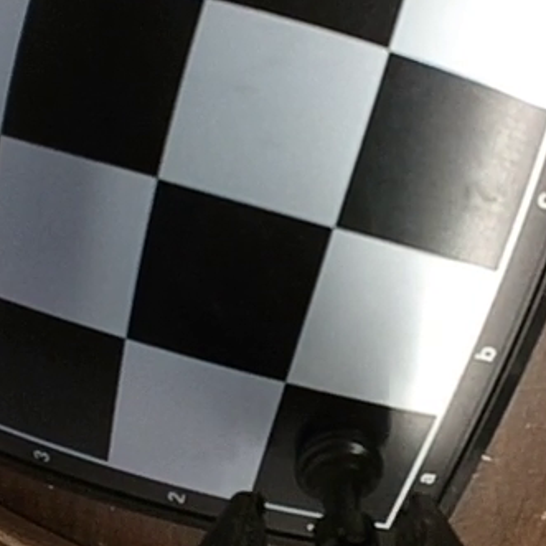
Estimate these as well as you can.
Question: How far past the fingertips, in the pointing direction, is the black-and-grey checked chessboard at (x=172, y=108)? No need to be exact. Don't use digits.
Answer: Three centimetres.

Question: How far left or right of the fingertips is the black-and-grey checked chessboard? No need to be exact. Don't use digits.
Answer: Left three centimetres.

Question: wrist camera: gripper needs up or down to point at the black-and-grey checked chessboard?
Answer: Up.

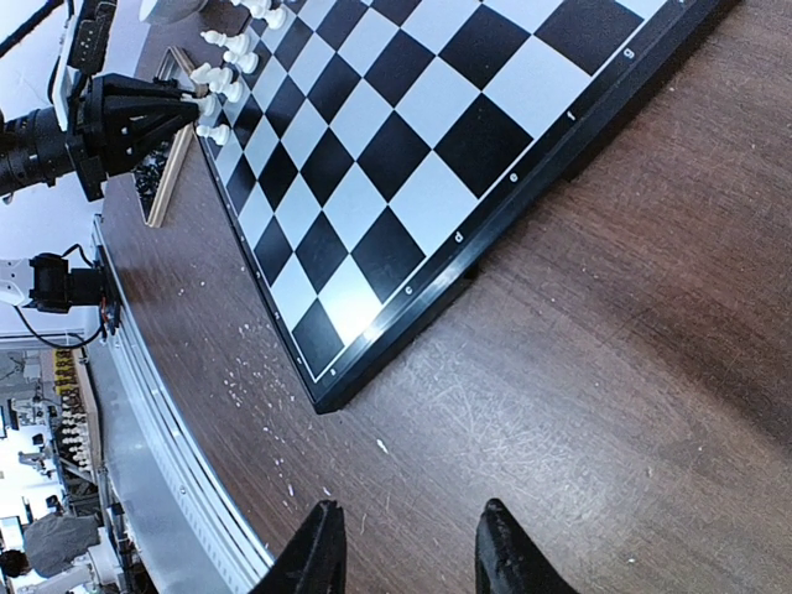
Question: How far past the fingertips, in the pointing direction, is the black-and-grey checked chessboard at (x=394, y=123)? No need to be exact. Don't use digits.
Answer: Thirteen centimetres.

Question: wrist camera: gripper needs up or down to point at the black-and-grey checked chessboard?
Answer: Up.

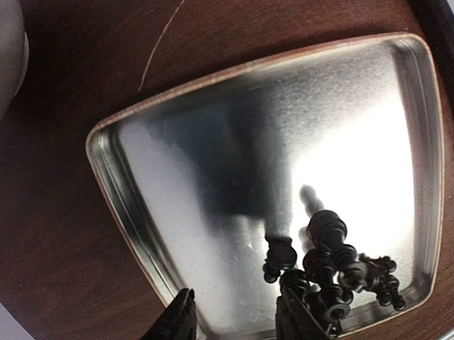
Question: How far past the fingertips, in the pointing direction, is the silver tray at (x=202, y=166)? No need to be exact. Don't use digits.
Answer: Four centimetres.

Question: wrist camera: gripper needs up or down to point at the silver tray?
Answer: Up.

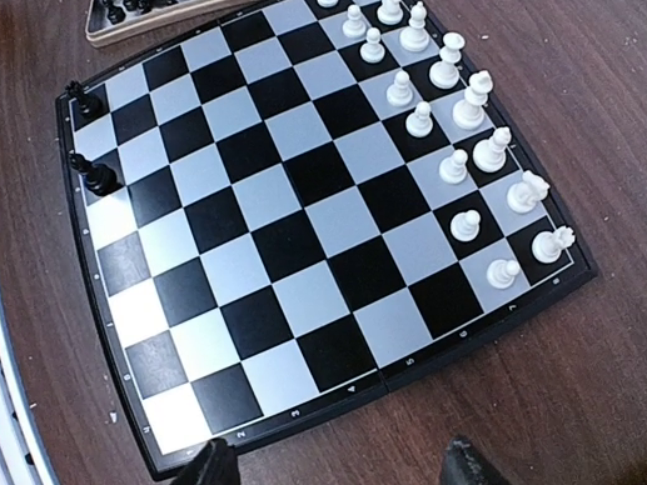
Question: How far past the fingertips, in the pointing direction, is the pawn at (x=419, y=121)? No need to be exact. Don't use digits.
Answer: Eighteen centimetres.

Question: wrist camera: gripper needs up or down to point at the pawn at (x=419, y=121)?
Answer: Up.

